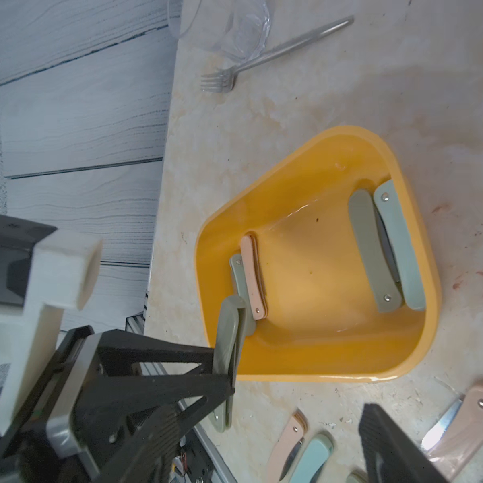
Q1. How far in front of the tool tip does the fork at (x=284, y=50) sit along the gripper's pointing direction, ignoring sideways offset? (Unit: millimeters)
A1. ~300 millimeters

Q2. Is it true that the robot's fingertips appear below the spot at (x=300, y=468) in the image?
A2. no

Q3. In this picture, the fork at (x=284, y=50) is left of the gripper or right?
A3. right

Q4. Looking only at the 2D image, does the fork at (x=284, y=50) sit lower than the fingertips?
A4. no

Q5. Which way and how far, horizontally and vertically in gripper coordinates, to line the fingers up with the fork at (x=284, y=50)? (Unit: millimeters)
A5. right 12 millimeters and up 144 millimeters

